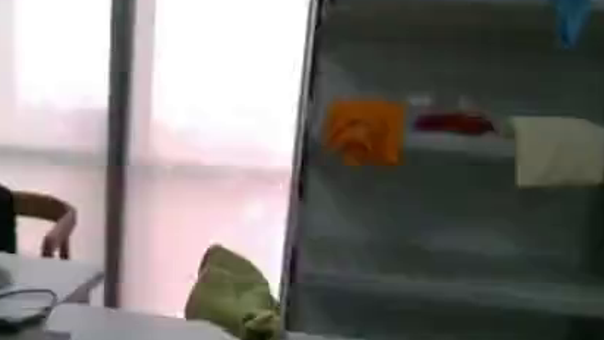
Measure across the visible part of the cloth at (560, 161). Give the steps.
True size ≈ 15.4 cm
Edges: (560, 117), (560, 185)
Size in pixels = 185 − 117 = 68 px
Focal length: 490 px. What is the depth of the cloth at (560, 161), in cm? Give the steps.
Depth = focal length × true size ÷ size in pixels = 490 × 15.4 ÷ 68 = 111.0 cm
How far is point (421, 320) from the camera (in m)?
1.553
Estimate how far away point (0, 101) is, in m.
1.891
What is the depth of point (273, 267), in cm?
181.3
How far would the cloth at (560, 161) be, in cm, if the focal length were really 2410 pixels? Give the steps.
Depth = focal length × true size ÷ size in pixels = 2410 × 15.4 ÷ 68 = 545.8 cm
